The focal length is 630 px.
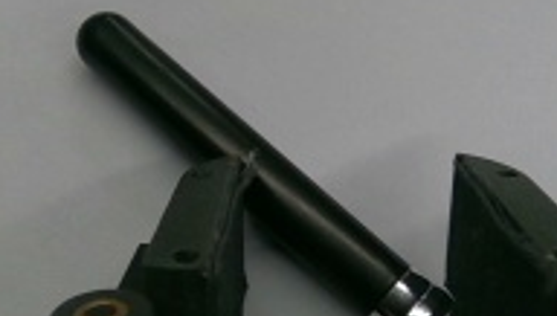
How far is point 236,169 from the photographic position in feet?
0.30

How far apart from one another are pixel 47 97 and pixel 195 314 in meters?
0.07

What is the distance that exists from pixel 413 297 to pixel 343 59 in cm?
5.8

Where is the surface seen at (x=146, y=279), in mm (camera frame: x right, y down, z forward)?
(-14, 13, 68)

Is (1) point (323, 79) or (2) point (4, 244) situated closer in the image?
(2) point (4, 244)

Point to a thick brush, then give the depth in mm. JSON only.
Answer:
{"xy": [250, 166], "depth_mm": 95}

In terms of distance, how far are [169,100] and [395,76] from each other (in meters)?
0.05

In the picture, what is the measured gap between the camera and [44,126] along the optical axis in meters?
0.12

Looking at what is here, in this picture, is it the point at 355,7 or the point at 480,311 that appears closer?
the point at 480,311

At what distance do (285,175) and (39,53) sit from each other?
2.44 inches

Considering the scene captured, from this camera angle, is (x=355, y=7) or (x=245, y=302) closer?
(x=245, y=302)

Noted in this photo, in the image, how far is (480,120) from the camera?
129 mm

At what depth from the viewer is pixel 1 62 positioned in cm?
12.4

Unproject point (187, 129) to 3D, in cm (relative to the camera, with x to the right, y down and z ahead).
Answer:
(-1.5, -0.5, 10.7)

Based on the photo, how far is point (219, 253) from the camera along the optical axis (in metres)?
0.07

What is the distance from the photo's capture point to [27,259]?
0.11m

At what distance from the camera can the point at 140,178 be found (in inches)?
4.57

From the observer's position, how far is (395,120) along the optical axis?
0.416 ft
